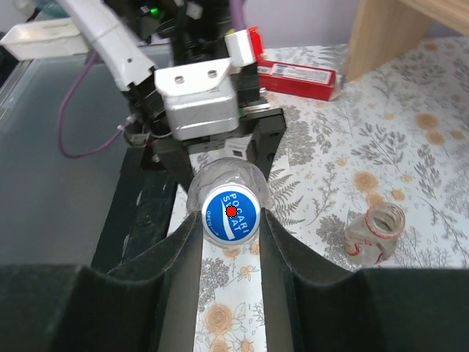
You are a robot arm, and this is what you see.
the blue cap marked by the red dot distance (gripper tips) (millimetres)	12
